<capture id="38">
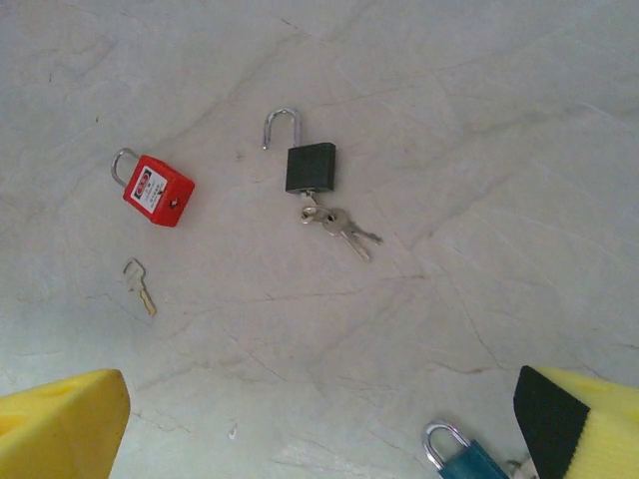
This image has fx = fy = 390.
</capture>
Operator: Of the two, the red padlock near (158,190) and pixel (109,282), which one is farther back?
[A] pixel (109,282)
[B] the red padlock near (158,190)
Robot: A
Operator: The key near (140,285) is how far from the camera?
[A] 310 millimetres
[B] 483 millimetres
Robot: A
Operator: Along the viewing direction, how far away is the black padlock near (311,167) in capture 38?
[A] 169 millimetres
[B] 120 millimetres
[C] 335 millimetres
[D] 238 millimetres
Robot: D
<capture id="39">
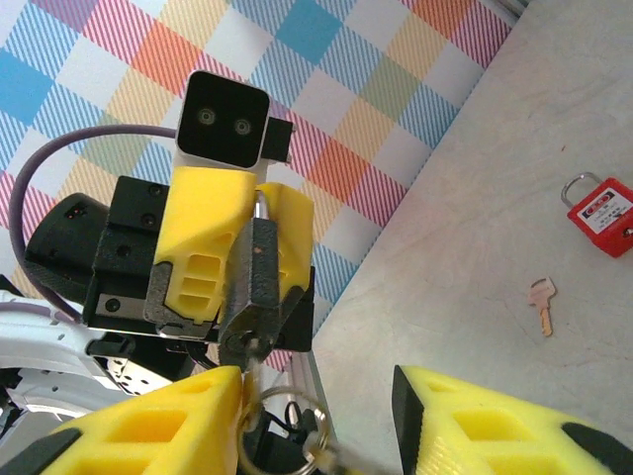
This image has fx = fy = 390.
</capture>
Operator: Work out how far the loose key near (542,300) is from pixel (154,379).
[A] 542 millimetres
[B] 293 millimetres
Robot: B
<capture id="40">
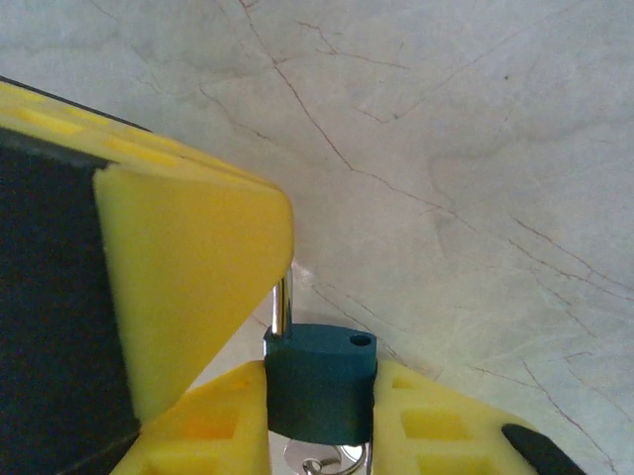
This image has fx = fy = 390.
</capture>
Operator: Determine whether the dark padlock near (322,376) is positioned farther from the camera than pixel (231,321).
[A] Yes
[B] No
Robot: A
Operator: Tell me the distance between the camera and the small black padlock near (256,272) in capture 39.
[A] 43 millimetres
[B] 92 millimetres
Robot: B
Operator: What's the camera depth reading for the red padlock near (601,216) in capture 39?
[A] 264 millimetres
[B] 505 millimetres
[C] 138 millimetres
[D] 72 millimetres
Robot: A
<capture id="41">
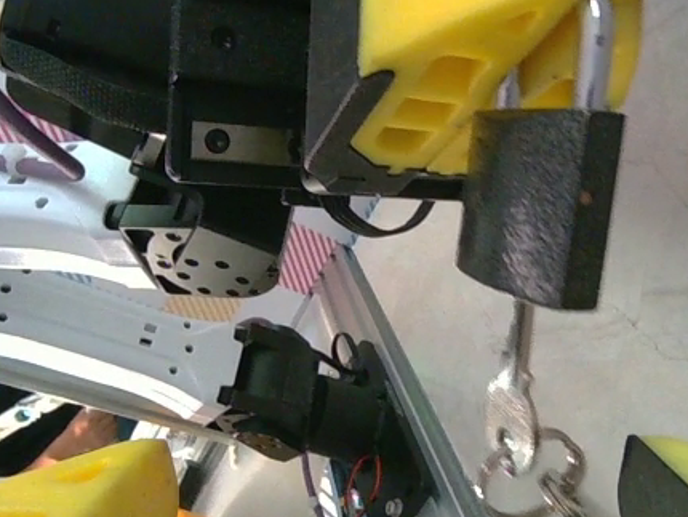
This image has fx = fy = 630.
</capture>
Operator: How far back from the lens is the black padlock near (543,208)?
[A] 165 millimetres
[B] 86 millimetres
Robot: B
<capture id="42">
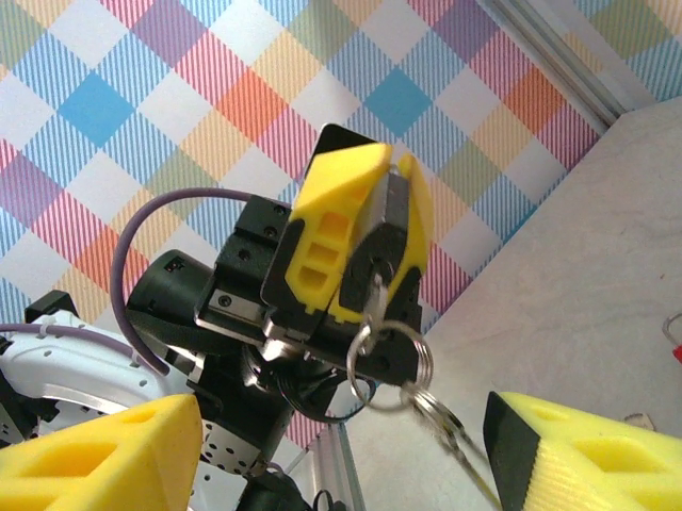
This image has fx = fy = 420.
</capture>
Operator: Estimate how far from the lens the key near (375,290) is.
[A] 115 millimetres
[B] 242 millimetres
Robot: A
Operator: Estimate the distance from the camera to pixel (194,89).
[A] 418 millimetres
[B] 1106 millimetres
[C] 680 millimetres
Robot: C
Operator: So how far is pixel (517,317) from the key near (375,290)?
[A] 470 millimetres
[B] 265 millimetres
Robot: A
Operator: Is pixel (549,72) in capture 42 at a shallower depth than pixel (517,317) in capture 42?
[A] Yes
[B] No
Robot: B
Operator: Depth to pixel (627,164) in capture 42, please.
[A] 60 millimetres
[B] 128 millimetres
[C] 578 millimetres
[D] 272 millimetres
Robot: C
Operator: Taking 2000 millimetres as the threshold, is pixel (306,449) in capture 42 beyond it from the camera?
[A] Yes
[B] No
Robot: B
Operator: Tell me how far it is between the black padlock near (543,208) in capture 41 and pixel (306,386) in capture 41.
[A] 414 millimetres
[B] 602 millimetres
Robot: A
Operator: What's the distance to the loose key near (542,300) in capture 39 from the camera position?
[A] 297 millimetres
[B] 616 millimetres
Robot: A
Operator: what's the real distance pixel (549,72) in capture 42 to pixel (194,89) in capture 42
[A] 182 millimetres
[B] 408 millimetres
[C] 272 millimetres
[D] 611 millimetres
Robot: D
